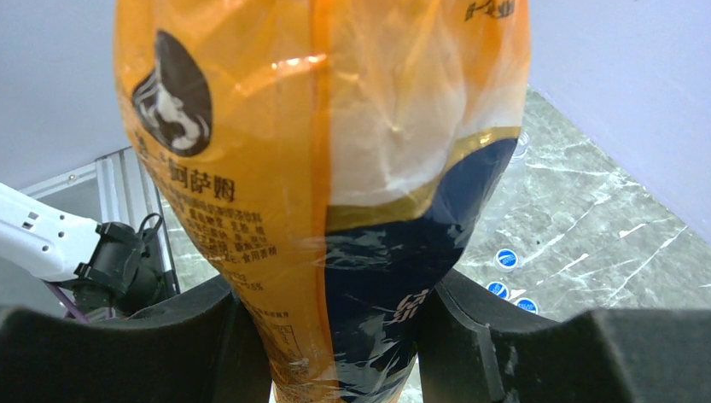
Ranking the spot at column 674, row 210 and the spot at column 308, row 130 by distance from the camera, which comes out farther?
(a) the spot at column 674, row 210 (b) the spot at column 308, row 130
a
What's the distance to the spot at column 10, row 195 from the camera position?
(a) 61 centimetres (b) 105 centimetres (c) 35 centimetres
c
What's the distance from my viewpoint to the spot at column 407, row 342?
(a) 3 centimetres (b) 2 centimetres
a
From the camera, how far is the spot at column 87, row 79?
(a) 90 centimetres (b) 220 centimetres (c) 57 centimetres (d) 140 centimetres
c
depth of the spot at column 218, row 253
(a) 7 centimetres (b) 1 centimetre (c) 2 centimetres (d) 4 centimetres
a
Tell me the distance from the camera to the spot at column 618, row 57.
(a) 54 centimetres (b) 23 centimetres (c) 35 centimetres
a
